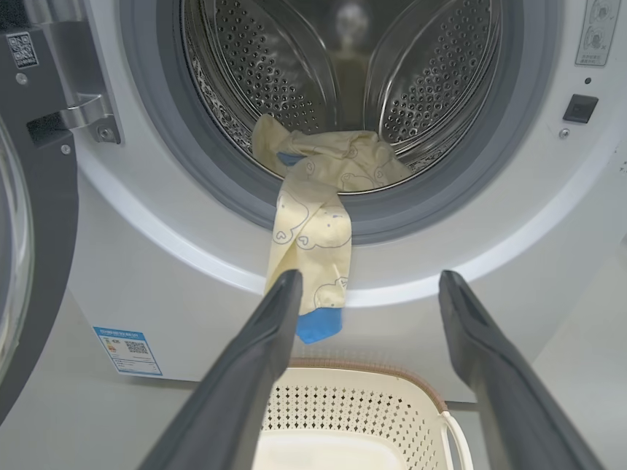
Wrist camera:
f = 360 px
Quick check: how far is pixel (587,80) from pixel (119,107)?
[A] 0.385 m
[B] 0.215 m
A
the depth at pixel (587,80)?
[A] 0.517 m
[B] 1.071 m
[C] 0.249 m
C
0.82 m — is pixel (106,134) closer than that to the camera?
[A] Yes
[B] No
A
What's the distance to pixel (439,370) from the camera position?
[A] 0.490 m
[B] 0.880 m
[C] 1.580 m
A
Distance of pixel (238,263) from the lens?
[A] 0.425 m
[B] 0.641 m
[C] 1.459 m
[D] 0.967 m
A
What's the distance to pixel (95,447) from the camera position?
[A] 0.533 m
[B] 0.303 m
A
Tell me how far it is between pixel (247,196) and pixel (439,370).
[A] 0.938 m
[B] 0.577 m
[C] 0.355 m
C
